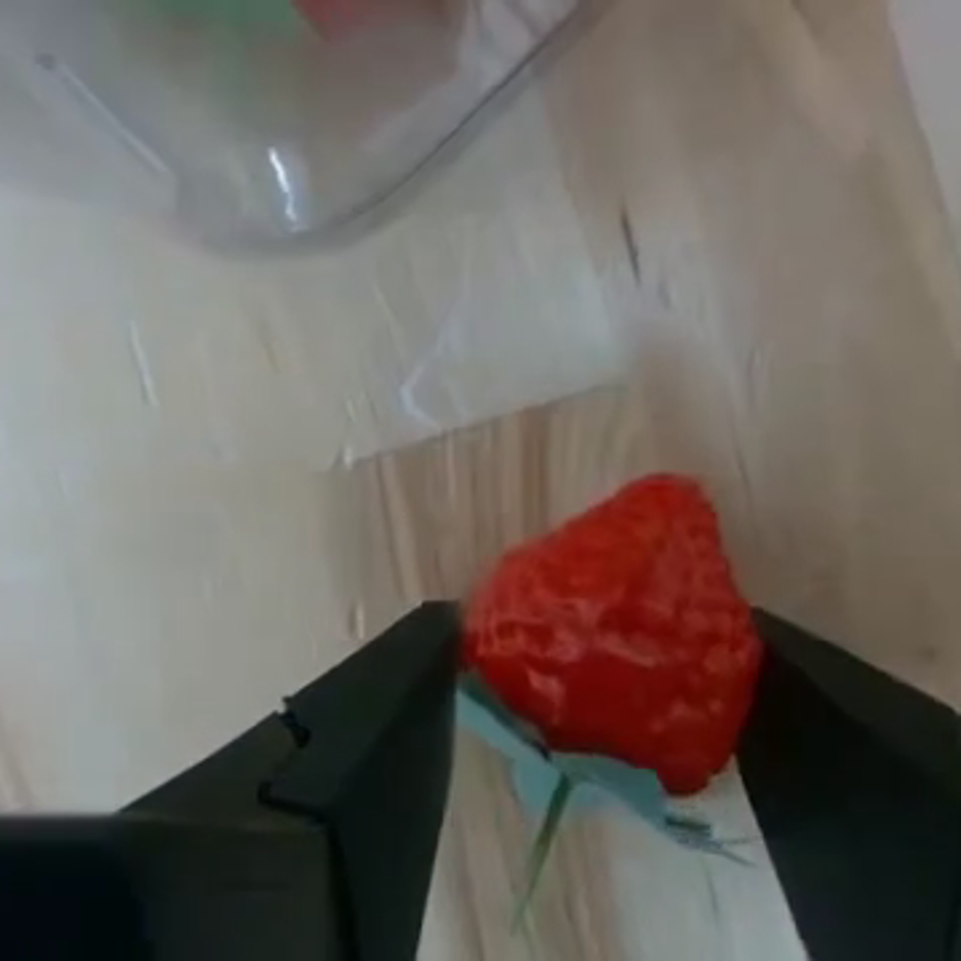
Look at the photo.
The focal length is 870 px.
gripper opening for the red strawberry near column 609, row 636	0.026 m
